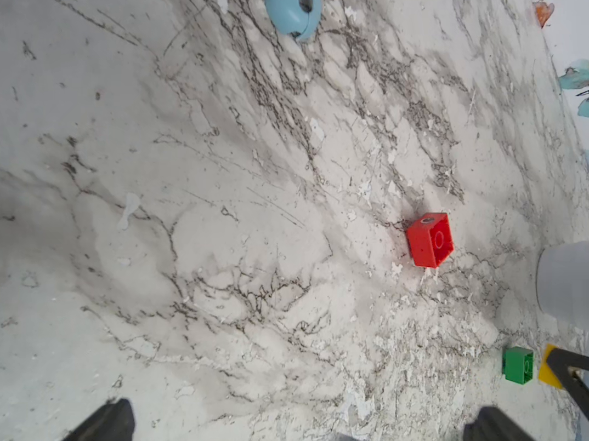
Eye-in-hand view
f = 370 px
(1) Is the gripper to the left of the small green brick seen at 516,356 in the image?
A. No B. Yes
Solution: B
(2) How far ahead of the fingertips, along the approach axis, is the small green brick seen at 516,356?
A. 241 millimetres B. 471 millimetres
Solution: A
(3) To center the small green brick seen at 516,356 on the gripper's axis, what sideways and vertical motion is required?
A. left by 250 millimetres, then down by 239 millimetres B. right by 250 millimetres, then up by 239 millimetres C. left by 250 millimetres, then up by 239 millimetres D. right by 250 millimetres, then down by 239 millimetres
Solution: D
